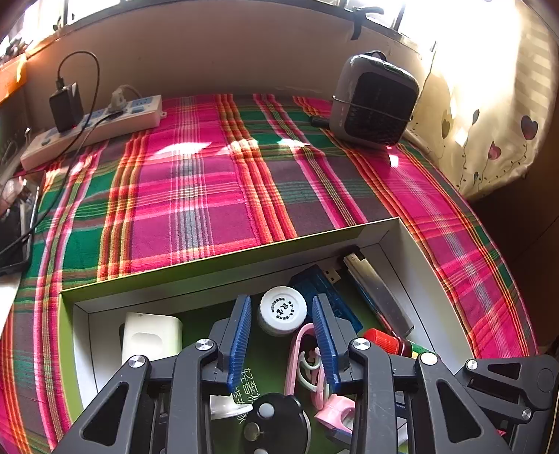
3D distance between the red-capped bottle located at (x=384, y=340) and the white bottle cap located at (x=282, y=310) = 6.2 centimeters
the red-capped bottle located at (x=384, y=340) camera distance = 10.8 centimeters
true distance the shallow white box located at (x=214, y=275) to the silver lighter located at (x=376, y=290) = 11.1 centimeters
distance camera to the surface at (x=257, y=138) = 26.8 centimeters
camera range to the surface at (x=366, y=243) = 17.6 centimeters
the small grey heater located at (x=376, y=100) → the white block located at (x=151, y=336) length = 33.5 centimeters
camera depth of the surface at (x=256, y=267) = 13.7 centimeters
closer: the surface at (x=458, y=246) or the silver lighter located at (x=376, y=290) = the silver lighter located at (x=376, y=290)
